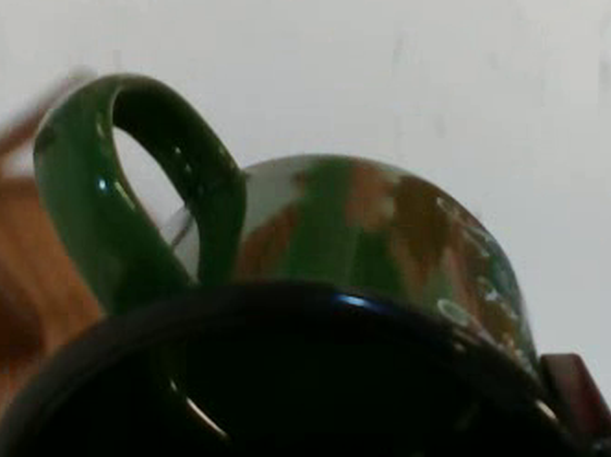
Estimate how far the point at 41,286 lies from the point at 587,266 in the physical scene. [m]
roughly 0.227 m
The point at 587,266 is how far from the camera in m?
roughly 0.468 m
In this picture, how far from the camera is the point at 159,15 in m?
roughly 0.531 m
